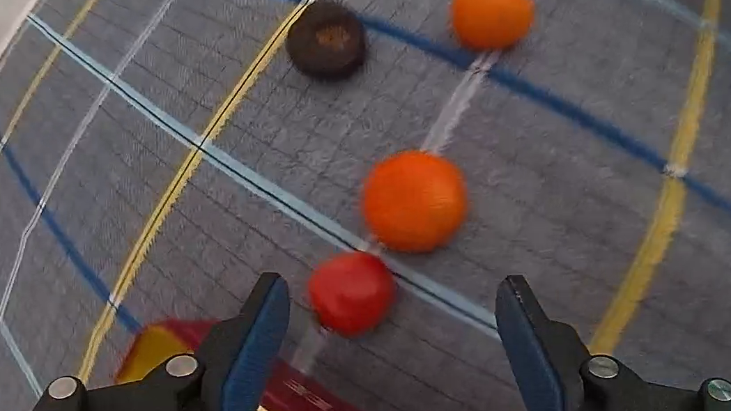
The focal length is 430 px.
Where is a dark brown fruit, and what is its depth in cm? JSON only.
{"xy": [327, 40], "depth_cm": 20.5}
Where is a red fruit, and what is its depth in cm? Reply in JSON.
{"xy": [351, 291], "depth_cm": 16.6}
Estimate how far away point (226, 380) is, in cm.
7.2
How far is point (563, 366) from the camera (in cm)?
7.5
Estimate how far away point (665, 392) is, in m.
0.067
